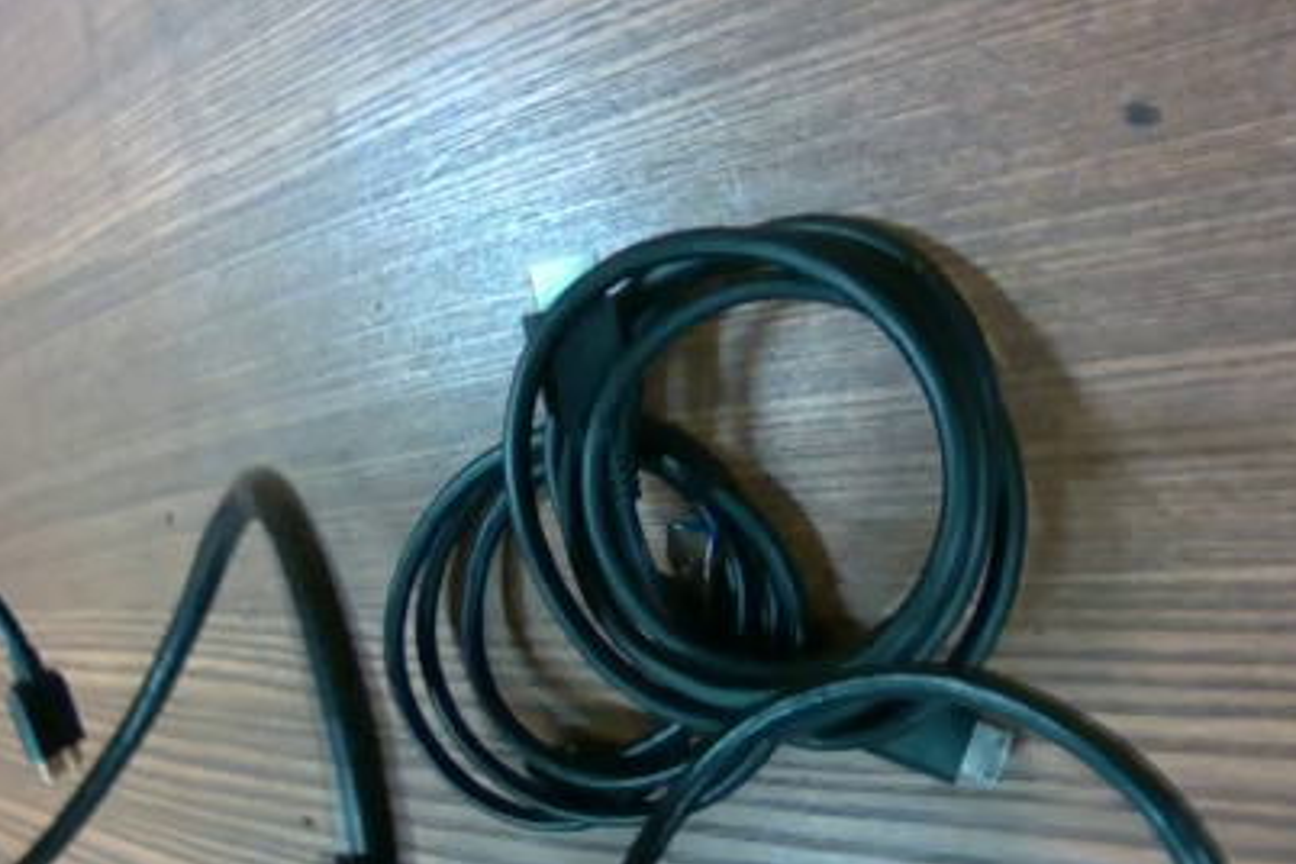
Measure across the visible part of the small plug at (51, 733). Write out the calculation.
Physical size ≈ 2.7 cm
Edge pixels: (32, 676), (65, 773)
Apparent size = sqrt((65 - 32)^2 + (773 - 676)^2) = 102 px
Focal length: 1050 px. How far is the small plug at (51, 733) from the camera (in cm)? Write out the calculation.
Depth = focal length * physical size / apparent size = 1050 * 2.7 / 102 = 27.8 cm
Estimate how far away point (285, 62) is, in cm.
27.9
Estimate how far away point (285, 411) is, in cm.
30.2
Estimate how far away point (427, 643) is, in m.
0.268
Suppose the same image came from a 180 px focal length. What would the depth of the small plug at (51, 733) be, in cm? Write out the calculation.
Depth = focal length * physical size / apparent size = 180 * 2.7 / 102 = 4.8 cm
